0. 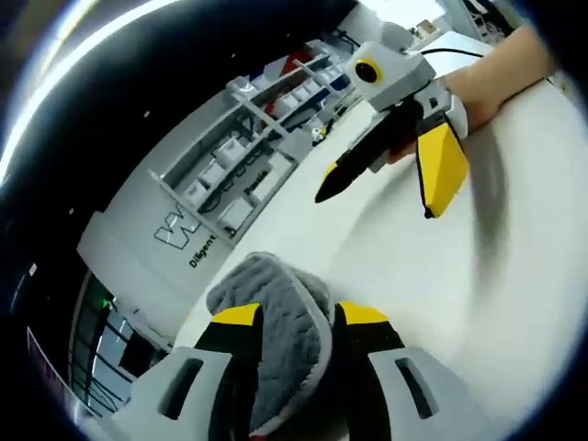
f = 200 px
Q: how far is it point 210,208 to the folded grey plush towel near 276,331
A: 269.5 centimetres
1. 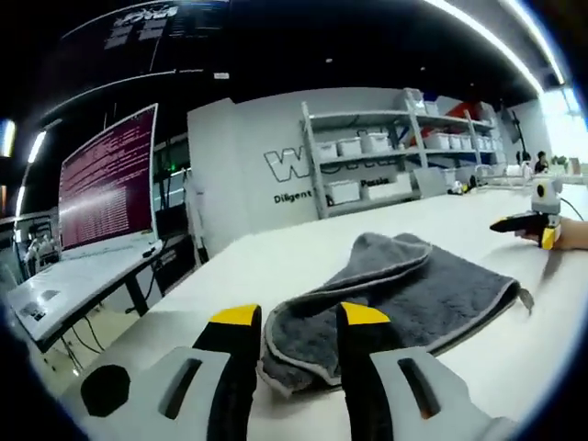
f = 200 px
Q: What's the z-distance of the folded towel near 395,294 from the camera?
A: 21.1 centimetres
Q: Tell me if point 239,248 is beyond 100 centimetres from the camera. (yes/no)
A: No
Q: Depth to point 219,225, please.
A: 253.3 centimetres
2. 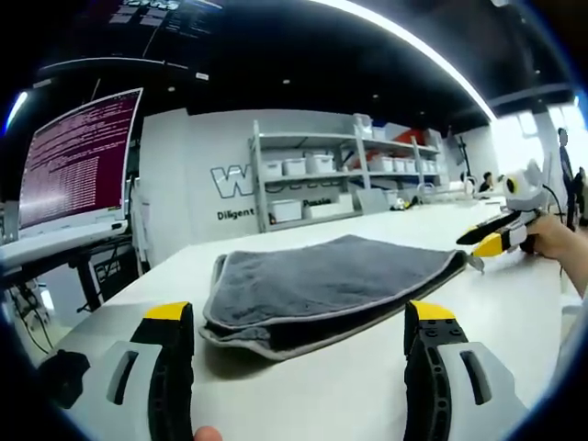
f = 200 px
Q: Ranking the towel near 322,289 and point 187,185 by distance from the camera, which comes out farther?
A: Point 187,185
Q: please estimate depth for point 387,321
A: 15.2 centimetres
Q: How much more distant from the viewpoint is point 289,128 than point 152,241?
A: 93.0 centimetres
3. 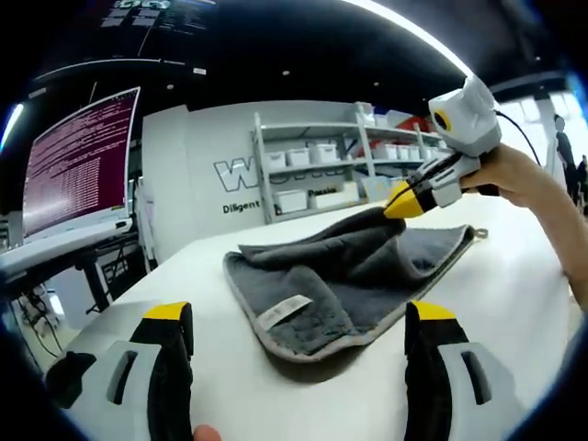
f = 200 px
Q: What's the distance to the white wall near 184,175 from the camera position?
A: 225.3 centimetres
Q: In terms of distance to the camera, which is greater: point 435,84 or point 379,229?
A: Point 435,84
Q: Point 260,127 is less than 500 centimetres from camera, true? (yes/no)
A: Yes
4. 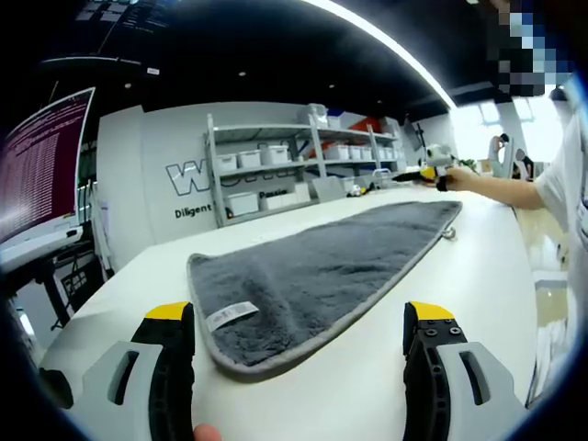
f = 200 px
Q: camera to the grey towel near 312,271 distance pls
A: 24.8 centimetres
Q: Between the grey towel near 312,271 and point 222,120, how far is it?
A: 311.0 centimetres
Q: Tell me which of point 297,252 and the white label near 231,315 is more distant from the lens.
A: Point 297,252
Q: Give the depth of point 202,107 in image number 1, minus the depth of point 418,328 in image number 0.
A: 228.4 centimetres
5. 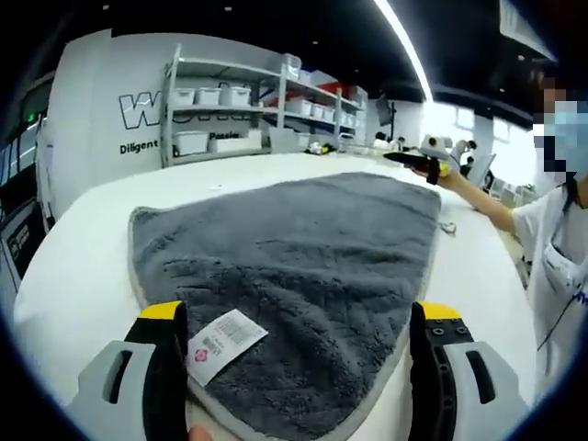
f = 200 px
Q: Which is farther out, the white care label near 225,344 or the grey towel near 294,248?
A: The grey towel
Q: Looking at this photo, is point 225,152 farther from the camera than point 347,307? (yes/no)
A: Yes
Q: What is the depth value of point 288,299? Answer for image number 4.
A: 18.9 centimetres
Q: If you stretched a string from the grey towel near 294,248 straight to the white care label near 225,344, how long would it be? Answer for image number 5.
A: 11.8 centimetres
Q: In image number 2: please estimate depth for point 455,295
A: 15.0 centimetres
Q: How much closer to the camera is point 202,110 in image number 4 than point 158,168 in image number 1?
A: 62.2 centimetres
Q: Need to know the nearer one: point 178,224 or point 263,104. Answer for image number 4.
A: Point 178,224
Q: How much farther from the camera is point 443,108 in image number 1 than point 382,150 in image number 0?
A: 259.3 centimetres
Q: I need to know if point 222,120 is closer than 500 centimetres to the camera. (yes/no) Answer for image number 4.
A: Yes
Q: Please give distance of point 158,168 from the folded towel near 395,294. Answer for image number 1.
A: 420.8 centimetres
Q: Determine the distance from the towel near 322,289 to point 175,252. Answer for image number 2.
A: 260.1 centimetres
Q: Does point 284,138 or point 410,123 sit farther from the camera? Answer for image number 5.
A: Point 410,123
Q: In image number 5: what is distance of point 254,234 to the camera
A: 21.2 centimetres
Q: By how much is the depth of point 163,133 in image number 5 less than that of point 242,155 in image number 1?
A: 85.9 centimetres
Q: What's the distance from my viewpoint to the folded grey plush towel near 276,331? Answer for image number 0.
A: 14.0 centimetres
